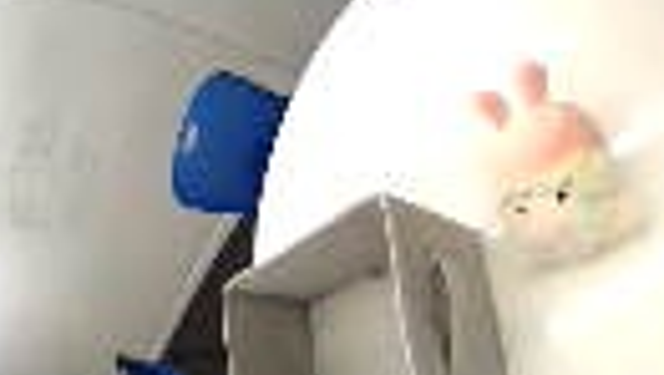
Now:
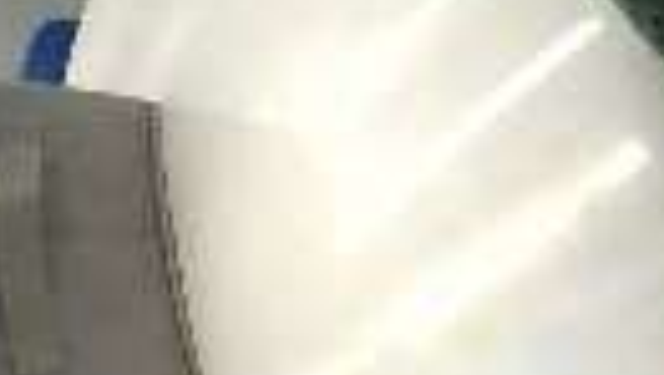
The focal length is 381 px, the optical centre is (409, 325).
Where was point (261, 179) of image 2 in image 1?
[595, 313]
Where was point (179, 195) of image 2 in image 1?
[512, 301]
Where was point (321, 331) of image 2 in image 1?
out of view
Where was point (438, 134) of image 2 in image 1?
out of view
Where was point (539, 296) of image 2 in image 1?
out of view
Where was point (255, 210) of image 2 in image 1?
[589, 327]
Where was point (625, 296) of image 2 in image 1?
out of view
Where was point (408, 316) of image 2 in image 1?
out of view
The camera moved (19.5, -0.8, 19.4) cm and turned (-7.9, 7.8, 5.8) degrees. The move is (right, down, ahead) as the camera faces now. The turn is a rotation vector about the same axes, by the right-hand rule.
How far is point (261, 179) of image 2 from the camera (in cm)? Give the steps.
Same point in image 1: (595, 313)
Lens distortion: too large to triangulate
Estimated depth ≈ 16.5 cm
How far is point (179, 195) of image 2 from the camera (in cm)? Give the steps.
Same point in image 1: (512, 301)
Lens distortion: too large to triangulate
Estimated depth ≈ 21.1 cm
